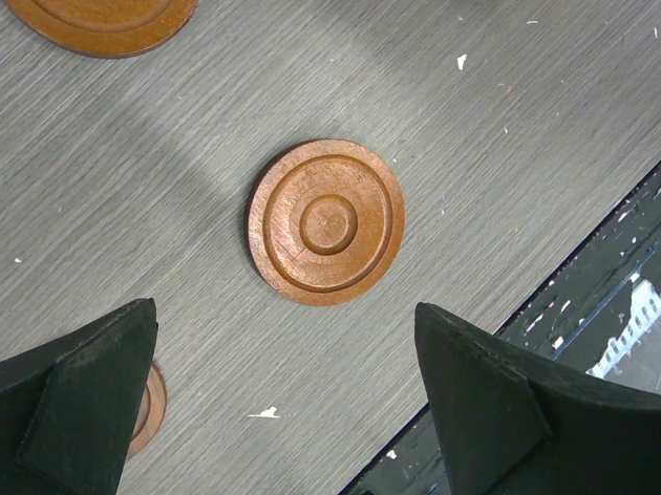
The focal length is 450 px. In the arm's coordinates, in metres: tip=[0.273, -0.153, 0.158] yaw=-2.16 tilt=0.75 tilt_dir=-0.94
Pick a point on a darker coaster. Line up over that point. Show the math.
Darker coaster: at (326, 212)
Spot straight below the gripper: (217, 244)
Error right in the picture ≈ 0.070 m
Error up in the picture ≈ 0.019 m
Picture right, in the arm's axes = (cos(yaw), sin(yaw)) = (cos(-2.16), sin(-2.16)) = (-0.556, -0.831)
Picture up, in the arm's axes = (-sin(yaw), cos(yaw)) = (0.831, -0.556)
Move = error right · picture right + error up · picture up = 0.070 · (-0.556, -0.831) + 0.019 · (0.831, -0.556) = (-0.023, -0.069) m
New position = tip + move = (0.273, -0.153) + (-0.023, -0.069) = (0.250, -0.222) m
Distance to move = √((-0.023)² + (-0.069)²) = 0.073 m
Lined up before moving (within 0.02 m)? 0.073 ≥ 0.02, so no
